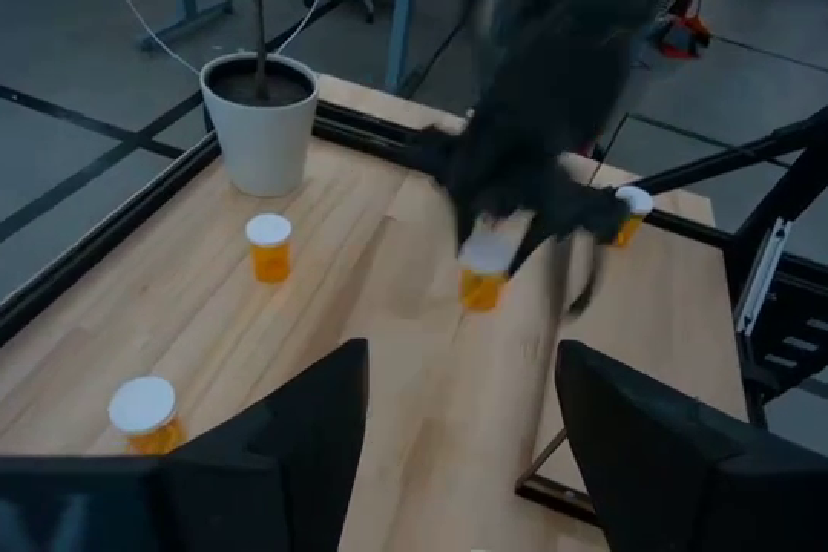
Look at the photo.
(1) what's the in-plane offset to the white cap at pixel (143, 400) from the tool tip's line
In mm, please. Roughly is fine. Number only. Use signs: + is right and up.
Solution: (-225, -159)
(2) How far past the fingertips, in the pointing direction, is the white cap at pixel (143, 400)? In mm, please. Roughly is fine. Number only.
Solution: 224
